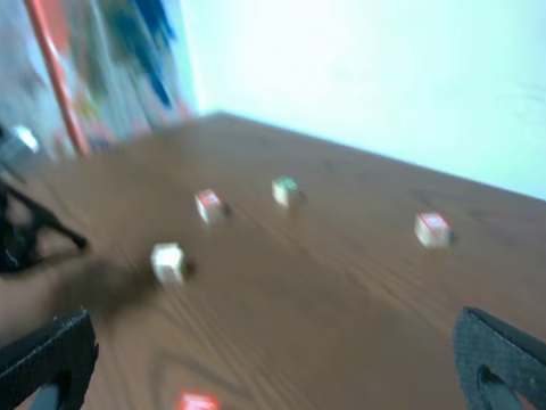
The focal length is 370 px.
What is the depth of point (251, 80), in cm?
106.8
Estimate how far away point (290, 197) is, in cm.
61.3
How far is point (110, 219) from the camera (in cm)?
61.6
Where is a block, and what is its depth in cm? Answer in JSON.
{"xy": [432, 229], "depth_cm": 48.0}
